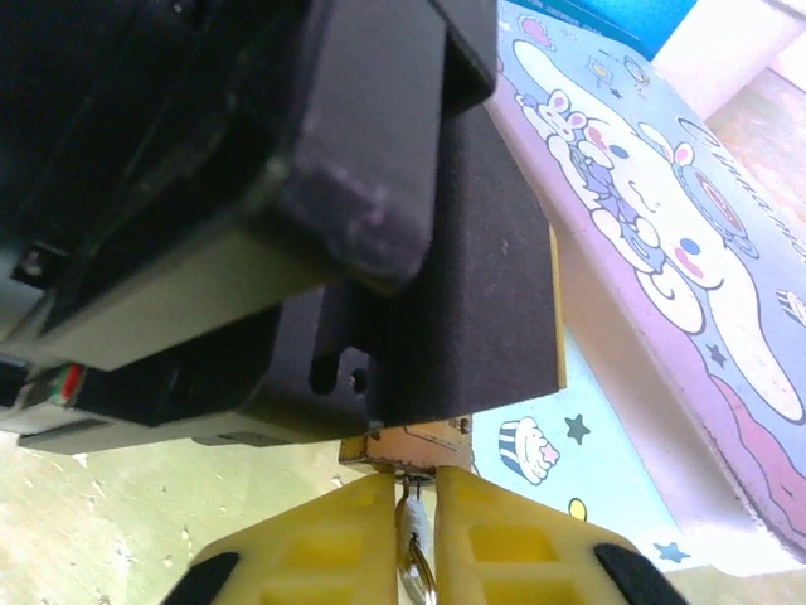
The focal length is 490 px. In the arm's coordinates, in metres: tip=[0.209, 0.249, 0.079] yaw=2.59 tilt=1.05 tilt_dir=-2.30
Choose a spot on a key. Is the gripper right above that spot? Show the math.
Key: pixel (409, 519)
Going straight down, the gripper lands at: (415, 495)
Gap right in the image ≈ -0.003 m
Gap up in the image ≈ -0.005 m
Image right, in the arm's axes = (cos(yaw), sin(yaw)) = (cos(2.59), sin(2.59)) = (-0.852, 0.524)
Image up, in the arm's axes = (-sin(yaw), cos(yaw)) = (-0.524, -0.852)
Move = gap right × image right + gap up × image up = -0.003 × (-0.852, 0.524) + (-0.005) × (-0.524, -0.852) = (0.005, 0.003) m
Goal = tip + move = (0.209, 0.249) + (0.005, 0.003) = (0.214, 0.252) m
Length of the move = √(0.005² + 0.003²) = 0.006 m
Lined up (within 0.02 m)? 0.006 < 0.02, so yes
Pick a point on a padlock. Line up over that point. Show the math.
Padlock: pixel (406, 446)
Going straight down, the gripper lands at: (415, 495)
Gap right in the image ≈ -0.004 m
Gap up in the image ≈ 0.007 m
Image right, in the arm's axes = (cos(yaw), sin(yaw)) = (cos(2.59), sin(2.59)) = (-0.852, 0.524)
Image up, in the arm's axes = (-sin(yaw), cos(yaw)) = (-0.524, -0.852)
Move = gap right × image right + gap up × image up = -0.004 × (-0.852, 0.524) + 0.007 × (-0.524, -0.852) = (0.000, -0.008) m
Goal = tip + move = (0.209, 0.249) + (0.000, -0.008) = (0.209, 0.241) m
Length of the move = √(0.000² + (-0.008)²) = 0.008 m
Lined up already (within 0.02 m)? 0.008 < 0.02, so yes
